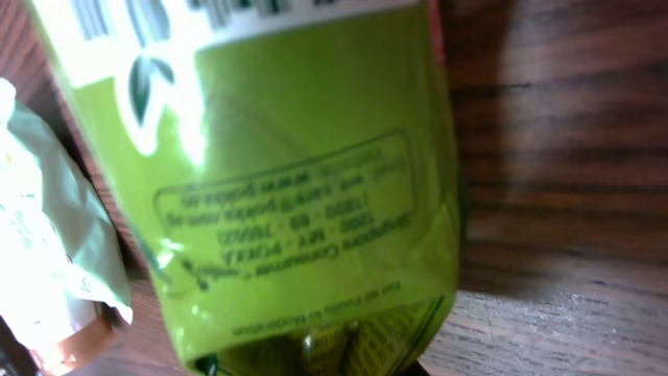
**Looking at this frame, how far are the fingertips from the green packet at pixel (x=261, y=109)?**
approx. 6.5 centimetres

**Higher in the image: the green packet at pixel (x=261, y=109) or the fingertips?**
the green packet at pixel (x=261, y=109)

